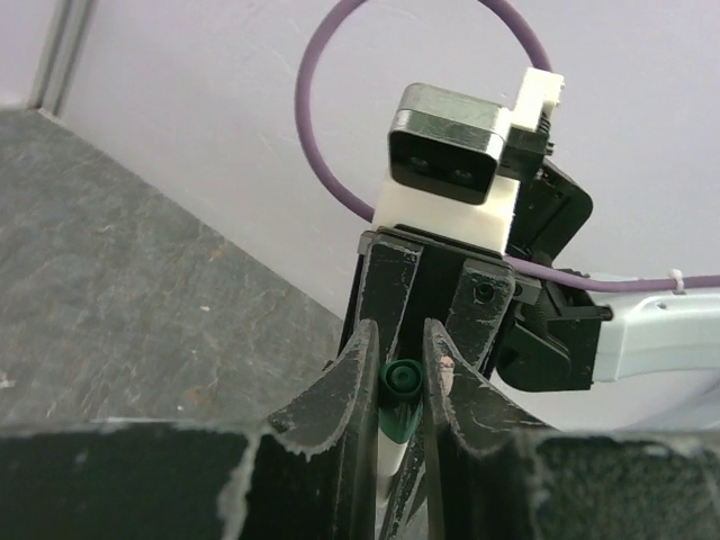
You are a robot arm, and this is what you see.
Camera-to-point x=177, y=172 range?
28.8 inches
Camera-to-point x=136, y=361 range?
18.3 inches
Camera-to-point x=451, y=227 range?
8.1 inches
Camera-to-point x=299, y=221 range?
27.8 inches
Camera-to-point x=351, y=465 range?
2.5 inches
